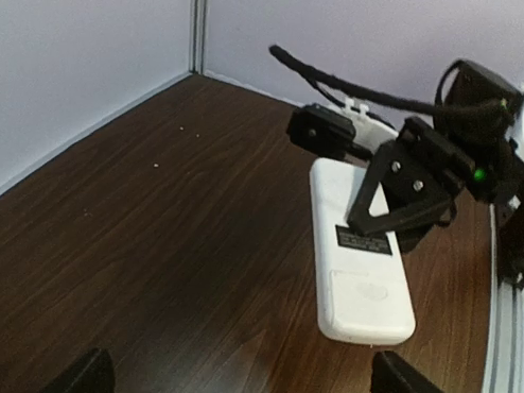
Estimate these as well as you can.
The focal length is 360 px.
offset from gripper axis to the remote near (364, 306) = 6.2 cm to the right, then 3.7 cm down
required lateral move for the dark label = Right
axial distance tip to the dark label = 10.7 cm
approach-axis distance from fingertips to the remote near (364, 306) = 6.5 cm
